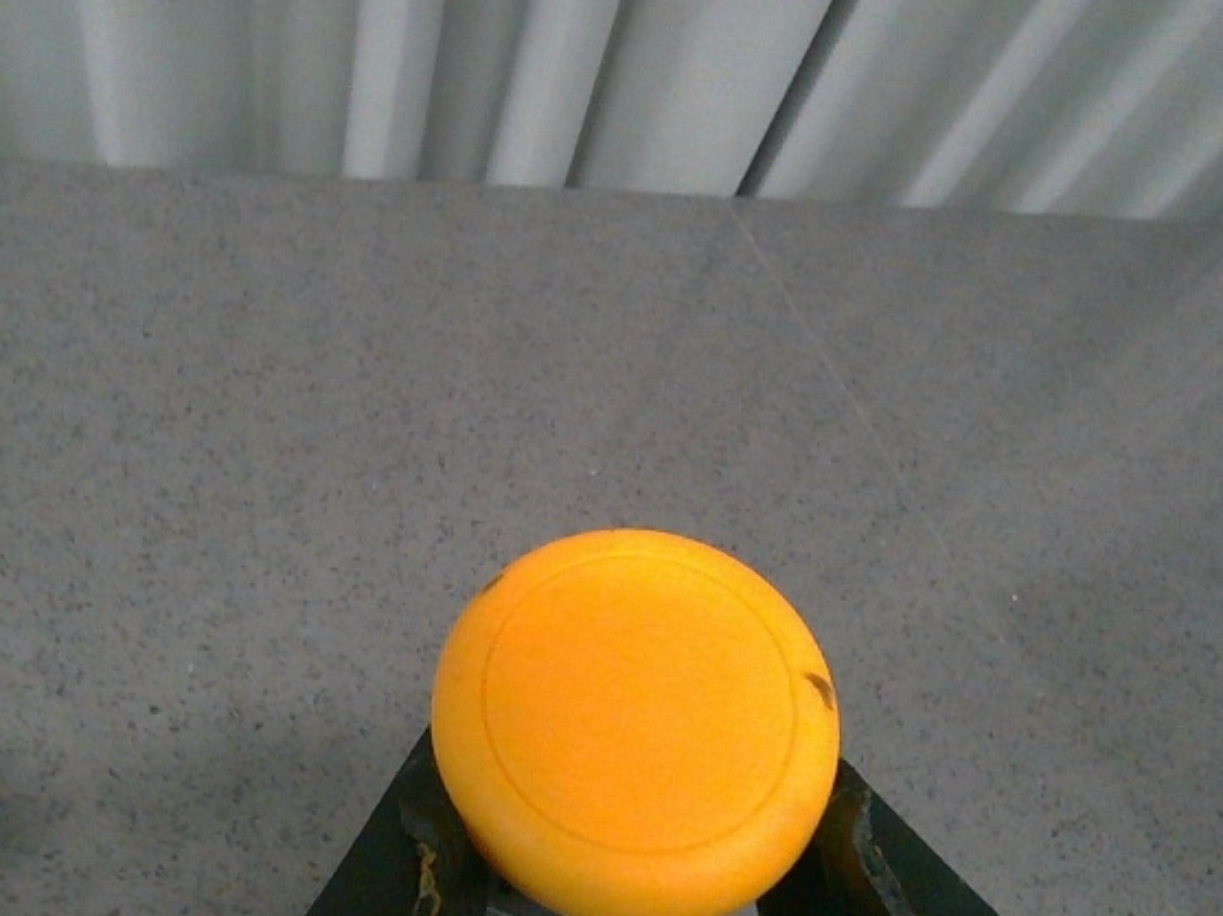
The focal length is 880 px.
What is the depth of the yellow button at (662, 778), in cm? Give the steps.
Actual size ≈ 3.6 cm
Edges: (546, 545), (728, 910)
Size in the image = √((728 - 546)² + (910 - 545)²) = 408 px
Depth = focal length × actual size / size in the image = 880 × 3.6 / 408 = 7.8 cm
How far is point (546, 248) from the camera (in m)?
0.46
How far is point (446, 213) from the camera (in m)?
0.45
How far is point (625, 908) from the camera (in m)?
0.07
